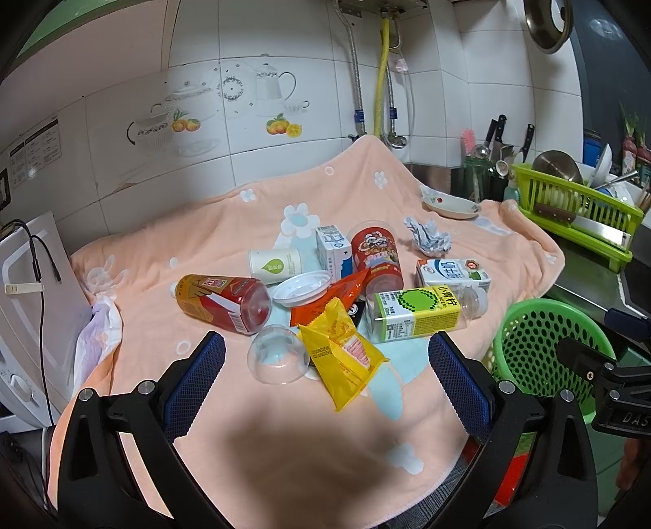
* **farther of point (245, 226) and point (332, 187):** point (332, 187)
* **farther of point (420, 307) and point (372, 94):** point (372, 94)
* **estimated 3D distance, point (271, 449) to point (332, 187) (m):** 0.596
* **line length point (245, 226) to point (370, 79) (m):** 0.587
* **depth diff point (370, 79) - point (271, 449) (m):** 0.444
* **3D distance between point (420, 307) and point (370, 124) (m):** 0.635
